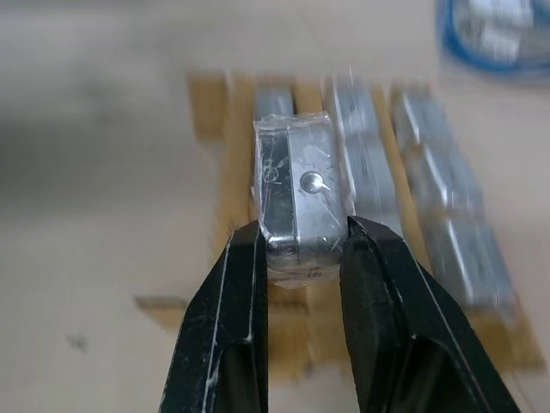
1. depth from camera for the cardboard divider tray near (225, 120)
23 centimetres.
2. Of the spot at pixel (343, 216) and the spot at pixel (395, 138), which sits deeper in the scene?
The spot at pixel (395, 138).
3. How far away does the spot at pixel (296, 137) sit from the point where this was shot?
10 centimetres.
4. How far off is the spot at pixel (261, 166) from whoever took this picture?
10 centimetres.
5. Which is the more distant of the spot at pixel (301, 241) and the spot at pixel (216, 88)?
The spot at pixel (216, 88).
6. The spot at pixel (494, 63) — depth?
29 centimetres.
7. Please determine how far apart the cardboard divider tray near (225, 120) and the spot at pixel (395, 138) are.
11 centimetres.
